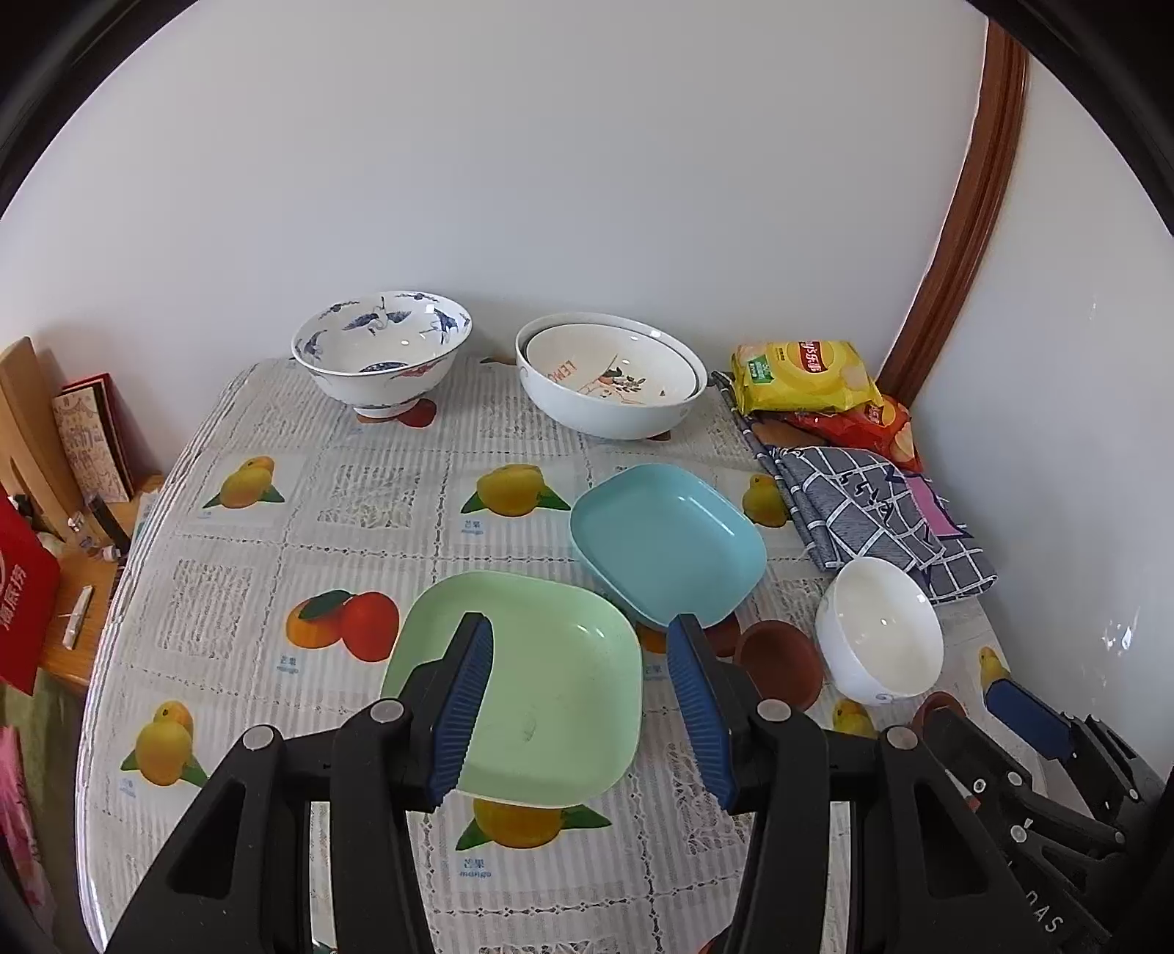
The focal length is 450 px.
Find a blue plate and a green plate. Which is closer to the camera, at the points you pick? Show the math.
Blue plate: pixel (654, 531), depth ≈ 36.3 cm
Green plate: pixel (556, 733), depth ≈ 23.9 cm
Depths: 23.9 < 36.3
Answer: green plate
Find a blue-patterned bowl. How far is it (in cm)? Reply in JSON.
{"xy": [373, 352], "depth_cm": 44.1}
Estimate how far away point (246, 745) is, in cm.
5.5
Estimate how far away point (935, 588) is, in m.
0.356
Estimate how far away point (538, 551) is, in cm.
33.6
